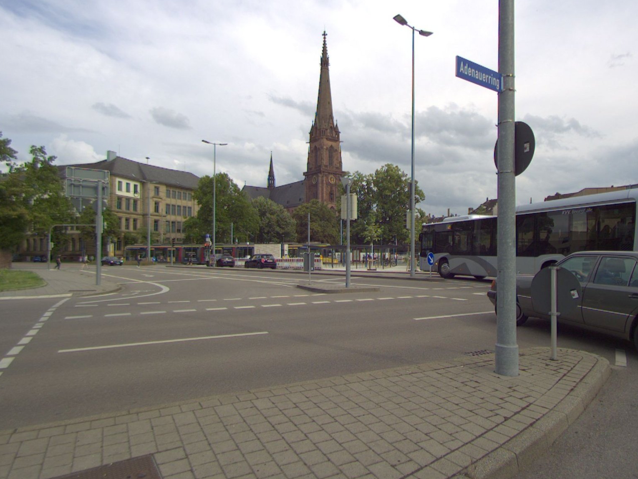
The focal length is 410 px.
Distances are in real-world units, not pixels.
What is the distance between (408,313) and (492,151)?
474 cm

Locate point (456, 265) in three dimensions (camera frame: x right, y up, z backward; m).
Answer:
(6.80, -1.26, -19.95)

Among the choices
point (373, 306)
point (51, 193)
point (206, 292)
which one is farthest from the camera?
point (51, 193)

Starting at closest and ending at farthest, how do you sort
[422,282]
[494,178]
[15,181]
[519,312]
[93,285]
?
[494,178], [519,312], [422,282], [93,285], [15,181]

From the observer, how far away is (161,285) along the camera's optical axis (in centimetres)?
1862

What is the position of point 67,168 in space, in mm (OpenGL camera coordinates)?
(-11397, 3087, -19412)

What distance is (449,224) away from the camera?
816 inches

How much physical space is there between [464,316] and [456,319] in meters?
0.43

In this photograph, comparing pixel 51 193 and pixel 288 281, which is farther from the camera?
pixel 51 193

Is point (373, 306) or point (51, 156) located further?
point (51, 156)

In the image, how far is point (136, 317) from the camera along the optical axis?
8.37 meters

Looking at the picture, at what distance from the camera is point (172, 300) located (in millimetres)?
11036

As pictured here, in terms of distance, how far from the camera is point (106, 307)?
31.7 ft

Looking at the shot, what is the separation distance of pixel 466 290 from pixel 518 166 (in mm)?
9611

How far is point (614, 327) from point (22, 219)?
6103 centimetres

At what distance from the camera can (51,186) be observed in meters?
54.1

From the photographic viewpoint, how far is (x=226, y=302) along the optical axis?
10.6 meters

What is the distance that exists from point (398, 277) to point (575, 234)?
7.68 meters

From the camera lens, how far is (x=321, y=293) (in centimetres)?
1216

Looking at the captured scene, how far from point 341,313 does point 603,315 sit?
4.79 metres

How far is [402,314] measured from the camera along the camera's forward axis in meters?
8.57

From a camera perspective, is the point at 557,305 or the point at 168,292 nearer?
the point at 557,305

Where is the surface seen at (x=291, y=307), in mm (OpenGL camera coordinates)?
(-641, -1534, -9737)
